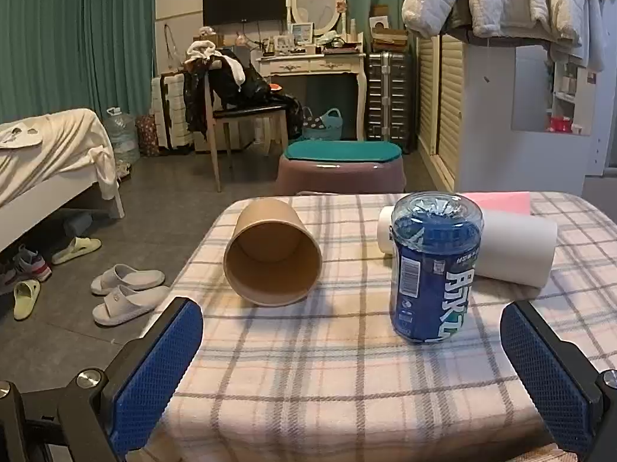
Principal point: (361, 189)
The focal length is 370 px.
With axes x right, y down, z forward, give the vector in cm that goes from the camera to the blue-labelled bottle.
(6.0, 2.0, 25.3)
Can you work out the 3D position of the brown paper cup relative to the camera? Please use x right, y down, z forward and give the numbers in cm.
(-8.3, 6.6, 38.7)
